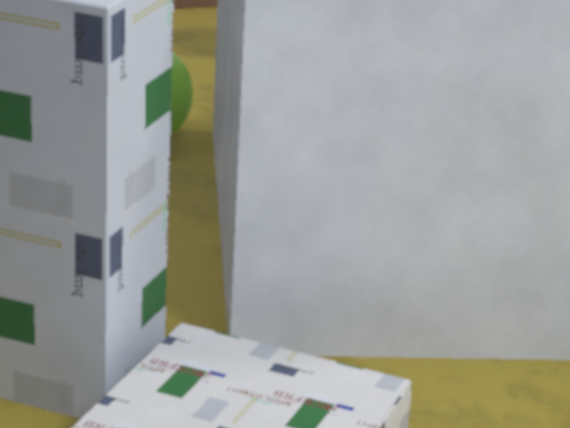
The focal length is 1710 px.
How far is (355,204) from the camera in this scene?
833 millimetres

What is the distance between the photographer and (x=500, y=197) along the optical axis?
0.837m

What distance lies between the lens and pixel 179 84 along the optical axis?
3.556ft

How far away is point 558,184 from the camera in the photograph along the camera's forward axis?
836mm

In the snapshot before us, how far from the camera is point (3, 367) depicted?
804 millimetres

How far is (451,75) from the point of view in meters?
0.808

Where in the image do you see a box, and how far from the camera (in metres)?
(72, 173), 0.748 metres

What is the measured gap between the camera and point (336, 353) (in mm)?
867

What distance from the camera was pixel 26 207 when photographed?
0.764 m
